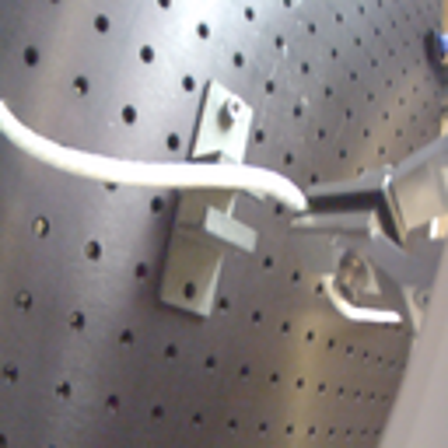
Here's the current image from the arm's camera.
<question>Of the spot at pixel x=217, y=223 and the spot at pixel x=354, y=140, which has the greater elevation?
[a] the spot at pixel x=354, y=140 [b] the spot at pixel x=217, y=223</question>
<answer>b</answer>
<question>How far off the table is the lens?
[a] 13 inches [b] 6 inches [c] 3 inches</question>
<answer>b</answer>
